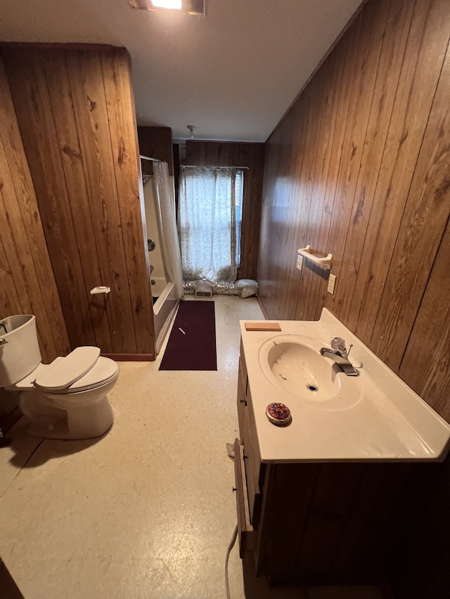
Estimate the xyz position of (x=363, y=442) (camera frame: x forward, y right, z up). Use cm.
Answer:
(72, 42, -44)

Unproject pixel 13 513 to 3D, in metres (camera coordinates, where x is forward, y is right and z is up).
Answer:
(1.15, -1.03, -1.05)

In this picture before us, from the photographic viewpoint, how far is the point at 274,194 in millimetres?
2834

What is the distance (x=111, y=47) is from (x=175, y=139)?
207 centimetres

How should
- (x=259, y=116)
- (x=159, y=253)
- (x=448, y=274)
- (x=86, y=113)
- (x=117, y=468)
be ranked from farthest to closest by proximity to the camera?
(x=159, y=253)
(x=259, y=116)
(x=86, y=113)
(x=117, y=468)
(x=448, y=274)

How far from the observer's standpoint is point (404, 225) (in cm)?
86

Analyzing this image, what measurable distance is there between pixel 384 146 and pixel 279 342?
3.12ft

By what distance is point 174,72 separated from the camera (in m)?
1.75

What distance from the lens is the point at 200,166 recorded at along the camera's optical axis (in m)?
3.52

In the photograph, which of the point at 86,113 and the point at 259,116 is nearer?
the point at 86,113

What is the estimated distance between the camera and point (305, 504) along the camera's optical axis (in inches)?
30.3

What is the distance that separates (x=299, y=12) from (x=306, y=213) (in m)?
1.02

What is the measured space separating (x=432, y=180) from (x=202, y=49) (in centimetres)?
161

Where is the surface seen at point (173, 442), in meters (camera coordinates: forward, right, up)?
(1.51, -0.33, -0.92)

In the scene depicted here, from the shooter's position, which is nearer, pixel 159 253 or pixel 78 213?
pixel 78 213

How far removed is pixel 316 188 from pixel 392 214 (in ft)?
2.66

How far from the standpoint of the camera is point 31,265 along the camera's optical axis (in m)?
1.74

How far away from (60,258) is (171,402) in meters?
1.49

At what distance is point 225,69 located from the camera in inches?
66.2

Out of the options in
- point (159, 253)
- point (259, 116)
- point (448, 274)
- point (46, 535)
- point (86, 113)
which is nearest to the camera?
point (448, 274)

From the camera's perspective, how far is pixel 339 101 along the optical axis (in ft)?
4.31

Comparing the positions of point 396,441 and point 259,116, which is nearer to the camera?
point 396,441

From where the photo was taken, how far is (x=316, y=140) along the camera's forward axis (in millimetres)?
1610
